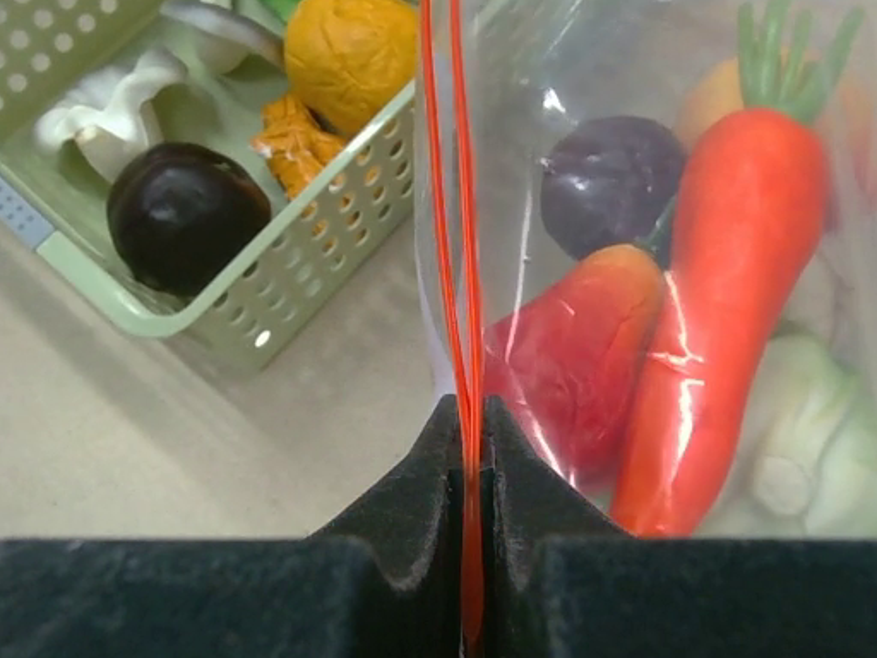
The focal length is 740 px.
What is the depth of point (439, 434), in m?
0.117
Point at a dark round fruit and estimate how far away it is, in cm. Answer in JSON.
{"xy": [182, 215], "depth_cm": 28.5}
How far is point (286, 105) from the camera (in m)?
0.345
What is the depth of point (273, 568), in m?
0.034
